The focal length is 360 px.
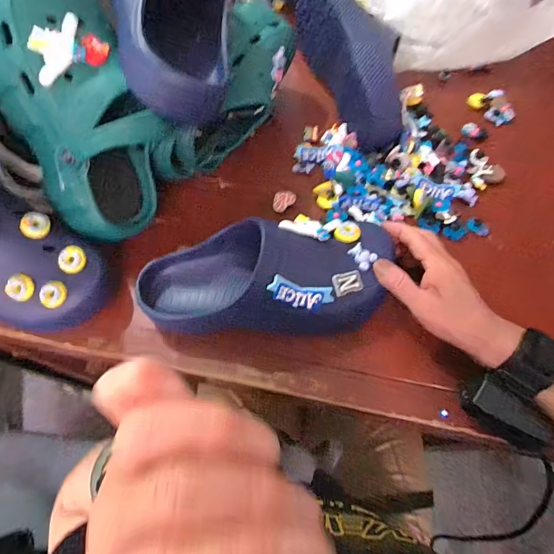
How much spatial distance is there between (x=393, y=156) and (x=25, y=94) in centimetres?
38.6

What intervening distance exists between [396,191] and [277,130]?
25.8 cm

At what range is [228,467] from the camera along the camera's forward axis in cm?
10.5

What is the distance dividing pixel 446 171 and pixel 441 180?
1.2 cm

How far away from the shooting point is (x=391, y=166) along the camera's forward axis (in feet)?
1.43

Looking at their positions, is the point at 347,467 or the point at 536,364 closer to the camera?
the point at 536,364

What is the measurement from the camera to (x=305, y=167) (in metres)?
0.46

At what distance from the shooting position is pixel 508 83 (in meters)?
0.53

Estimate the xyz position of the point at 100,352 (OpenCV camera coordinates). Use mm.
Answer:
(-184, 79, 370)

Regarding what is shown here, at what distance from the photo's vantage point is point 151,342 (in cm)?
37.4

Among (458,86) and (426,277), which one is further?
(458,86)

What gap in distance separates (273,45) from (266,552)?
49.4 cm

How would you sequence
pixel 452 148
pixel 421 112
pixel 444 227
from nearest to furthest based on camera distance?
pixel 444 227 → pixel 452 148 → pixel 421 112

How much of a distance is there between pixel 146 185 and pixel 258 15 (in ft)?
0.82

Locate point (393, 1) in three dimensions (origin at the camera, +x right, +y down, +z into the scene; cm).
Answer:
(17.1, -40.3, 51.9)

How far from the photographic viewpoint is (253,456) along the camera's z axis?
0.11 m

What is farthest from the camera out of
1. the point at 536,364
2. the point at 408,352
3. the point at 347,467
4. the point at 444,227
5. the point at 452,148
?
the point at 347,467

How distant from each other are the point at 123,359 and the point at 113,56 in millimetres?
293

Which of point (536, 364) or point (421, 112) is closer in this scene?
point (536, 364)

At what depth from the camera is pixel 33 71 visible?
0.30 metres

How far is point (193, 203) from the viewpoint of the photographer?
45.3cm

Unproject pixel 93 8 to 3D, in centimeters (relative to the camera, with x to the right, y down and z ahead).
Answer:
(-17.0, -24.7, 32.7)

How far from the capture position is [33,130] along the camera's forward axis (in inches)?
12.92
